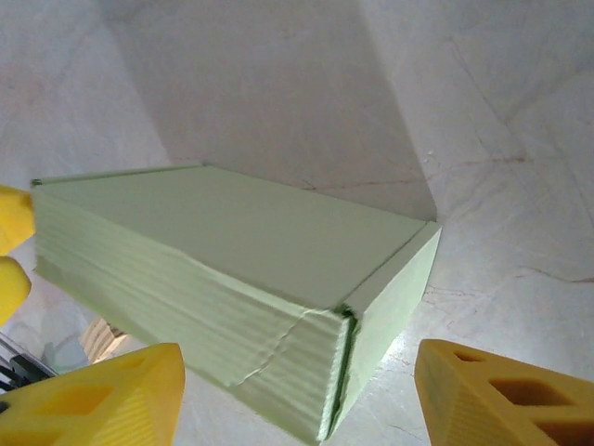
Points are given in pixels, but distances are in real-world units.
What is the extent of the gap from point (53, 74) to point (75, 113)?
0.04 metres

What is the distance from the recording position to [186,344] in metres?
0.12

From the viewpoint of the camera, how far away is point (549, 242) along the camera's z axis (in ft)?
0.48

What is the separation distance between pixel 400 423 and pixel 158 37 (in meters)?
0.28

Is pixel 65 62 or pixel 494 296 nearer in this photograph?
pixel 494 296

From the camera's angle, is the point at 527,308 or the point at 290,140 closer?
the point at 527,308

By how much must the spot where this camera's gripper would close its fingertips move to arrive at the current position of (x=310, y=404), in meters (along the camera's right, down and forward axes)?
(0.003, 0.011, 0.000)

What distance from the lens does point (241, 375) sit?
0.344ft

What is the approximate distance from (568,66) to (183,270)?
0.509ft

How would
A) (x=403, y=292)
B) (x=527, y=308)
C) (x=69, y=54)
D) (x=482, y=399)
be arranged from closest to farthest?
(x=482, y=399) < (x=403, y=292) < (x=527, y=308) < (x=69, y=54)

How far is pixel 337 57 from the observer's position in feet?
0.59

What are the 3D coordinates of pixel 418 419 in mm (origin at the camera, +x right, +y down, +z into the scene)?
(66, 102, 189)

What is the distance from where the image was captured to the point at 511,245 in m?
0.15

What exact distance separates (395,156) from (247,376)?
0.392 feet

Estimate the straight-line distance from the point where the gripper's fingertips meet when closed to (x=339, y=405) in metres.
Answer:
0.02

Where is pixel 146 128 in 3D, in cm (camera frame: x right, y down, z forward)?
(-10.5, -6.9, 26.1)

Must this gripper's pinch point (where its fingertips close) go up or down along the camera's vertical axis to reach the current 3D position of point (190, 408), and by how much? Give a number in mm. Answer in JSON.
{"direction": "down", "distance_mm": 112}

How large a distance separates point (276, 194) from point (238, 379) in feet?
0.33

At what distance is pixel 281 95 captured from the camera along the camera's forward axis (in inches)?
7.82

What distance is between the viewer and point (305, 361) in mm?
92

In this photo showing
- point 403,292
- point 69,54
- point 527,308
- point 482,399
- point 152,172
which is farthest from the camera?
point 69,54

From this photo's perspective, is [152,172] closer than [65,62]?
Yes

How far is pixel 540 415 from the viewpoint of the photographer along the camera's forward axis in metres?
0.06

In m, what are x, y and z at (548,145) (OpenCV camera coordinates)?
(0.100, -0.031, 0.141)

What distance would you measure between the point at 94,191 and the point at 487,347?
187 mm

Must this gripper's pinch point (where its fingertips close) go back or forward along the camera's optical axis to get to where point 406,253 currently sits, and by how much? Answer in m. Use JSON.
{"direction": "forward", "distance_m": 0.035}

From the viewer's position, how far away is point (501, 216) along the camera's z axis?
15.4 centimetres
